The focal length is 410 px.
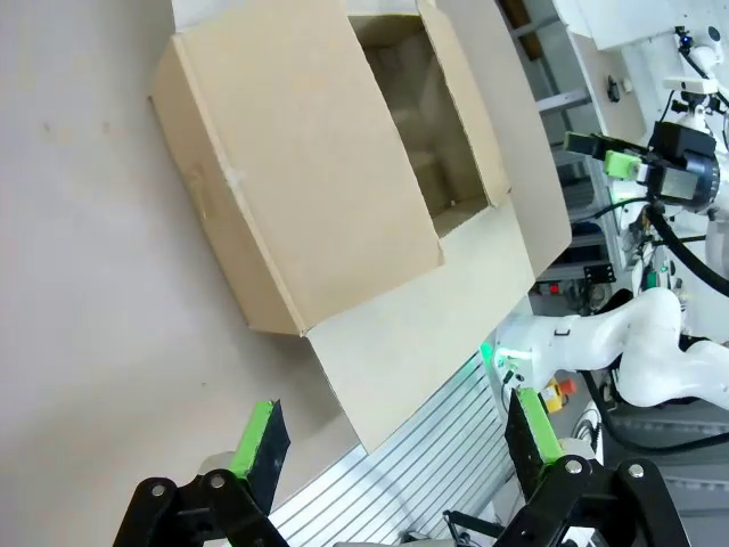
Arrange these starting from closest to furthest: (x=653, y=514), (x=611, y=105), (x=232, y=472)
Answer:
(x=653, y=514) → (x=232, y=472) → (x=611, y=105)

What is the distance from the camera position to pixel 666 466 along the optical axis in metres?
2.175

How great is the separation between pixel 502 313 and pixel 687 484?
2.792m

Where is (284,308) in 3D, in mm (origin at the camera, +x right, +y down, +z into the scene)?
(-59, 21, 298)

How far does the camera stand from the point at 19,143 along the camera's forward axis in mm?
247

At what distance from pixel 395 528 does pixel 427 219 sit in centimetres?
61.3

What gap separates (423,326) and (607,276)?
1.579m

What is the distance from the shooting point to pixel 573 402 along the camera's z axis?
102.0 centimetres

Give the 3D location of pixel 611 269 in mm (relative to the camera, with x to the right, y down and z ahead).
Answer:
(1068, -43, 1578)

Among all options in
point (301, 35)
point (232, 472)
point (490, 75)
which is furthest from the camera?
point (490, 75)

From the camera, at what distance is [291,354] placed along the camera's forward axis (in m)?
0.408

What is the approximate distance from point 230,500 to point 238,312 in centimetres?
30.2

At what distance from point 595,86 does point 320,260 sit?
165.3 centimetres

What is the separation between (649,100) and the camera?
2.075m

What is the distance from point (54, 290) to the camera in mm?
270

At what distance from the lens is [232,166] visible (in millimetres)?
269

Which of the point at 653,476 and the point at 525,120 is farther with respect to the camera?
the point at 525,120

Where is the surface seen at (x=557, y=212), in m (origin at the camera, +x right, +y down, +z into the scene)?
(0.412, -0.143, 0.812)

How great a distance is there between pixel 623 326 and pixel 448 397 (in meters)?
0.369

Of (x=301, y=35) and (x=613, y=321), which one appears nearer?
(x=301, y=35)

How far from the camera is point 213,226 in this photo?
0.334 m

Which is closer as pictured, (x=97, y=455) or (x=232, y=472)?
(x=232, y=472)

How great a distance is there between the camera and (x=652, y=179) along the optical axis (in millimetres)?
302
